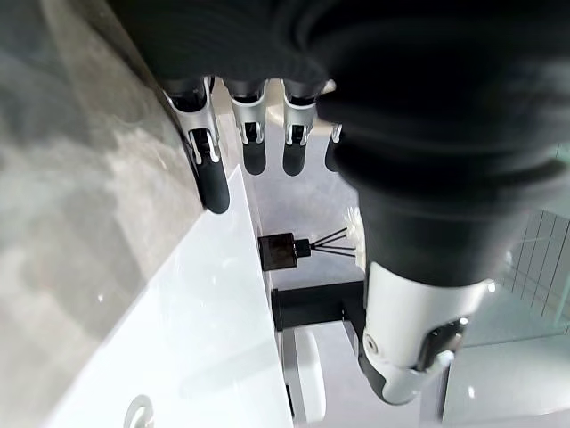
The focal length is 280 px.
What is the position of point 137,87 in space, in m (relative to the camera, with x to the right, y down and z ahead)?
(-0.044, -0.042, 0.082)

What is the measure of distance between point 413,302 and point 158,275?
9.2 cm

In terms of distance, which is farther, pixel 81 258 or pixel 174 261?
pixel 174 261

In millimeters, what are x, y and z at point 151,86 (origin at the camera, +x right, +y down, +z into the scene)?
(-44, -46, 90)

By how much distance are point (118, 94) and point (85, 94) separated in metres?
0.013

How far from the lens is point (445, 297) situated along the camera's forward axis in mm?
88

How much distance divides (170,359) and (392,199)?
0.374ft

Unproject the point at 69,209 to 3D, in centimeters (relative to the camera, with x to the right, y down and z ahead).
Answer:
(-4.4, -0.4, 5.6)

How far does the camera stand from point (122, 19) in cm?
6.7

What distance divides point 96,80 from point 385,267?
0.093 metres

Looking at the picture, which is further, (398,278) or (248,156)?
(248,156)

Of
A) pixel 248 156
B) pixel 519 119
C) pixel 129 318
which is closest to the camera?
pixel 519 119

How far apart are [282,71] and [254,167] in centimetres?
11.7

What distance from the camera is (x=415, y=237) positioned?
78 mm

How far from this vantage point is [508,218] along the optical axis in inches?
2.57

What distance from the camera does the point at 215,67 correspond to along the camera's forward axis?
2.98 inches

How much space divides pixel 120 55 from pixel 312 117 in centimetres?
8.8

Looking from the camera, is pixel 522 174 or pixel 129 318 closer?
pixel 522 174

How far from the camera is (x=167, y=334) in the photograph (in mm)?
120

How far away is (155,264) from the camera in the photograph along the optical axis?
0.291 ft

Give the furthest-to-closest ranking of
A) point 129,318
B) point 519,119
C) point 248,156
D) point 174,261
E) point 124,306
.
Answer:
point 248,156
point 174,261
point 129,318
point 124,306
point 519,119

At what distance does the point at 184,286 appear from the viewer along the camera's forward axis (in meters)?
0.134

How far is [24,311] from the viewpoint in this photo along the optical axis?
4.6 cm
